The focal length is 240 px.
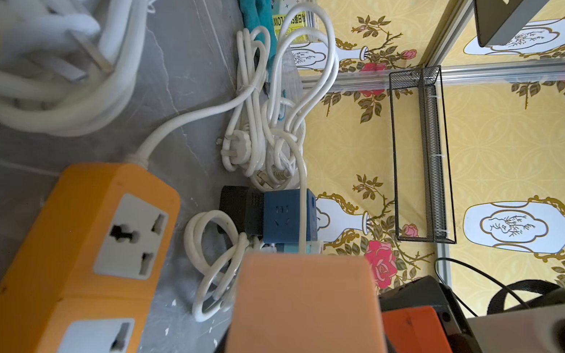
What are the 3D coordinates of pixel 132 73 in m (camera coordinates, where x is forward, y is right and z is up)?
(0.106, -0.063, 0.041)

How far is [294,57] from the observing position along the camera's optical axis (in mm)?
699

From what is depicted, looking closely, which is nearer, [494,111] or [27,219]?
[27,219]

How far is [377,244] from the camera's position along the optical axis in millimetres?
712

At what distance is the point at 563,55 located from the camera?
1.997 feet

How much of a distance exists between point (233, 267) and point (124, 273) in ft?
0.344

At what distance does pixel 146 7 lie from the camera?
4.94 inches

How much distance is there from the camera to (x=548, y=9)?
476 millimetres

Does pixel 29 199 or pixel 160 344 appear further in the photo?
pixel 160 344

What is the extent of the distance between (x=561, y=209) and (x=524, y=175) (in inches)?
4.63

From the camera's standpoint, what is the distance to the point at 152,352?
0.182m

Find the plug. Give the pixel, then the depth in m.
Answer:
(240, 147), 0.267 m

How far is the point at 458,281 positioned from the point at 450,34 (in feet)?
1.976

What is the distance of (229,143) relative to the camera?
266 mm

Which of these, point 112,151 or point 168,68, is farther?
point 168,68

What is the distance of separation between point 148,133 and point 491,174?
33.56 inches

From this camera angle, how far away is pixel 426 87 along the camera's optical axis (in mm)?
693

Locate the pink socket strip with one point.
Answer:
(305,322)

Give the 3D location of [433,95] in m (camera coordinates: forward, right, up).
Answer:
(0.687, 0.456, 0.230)
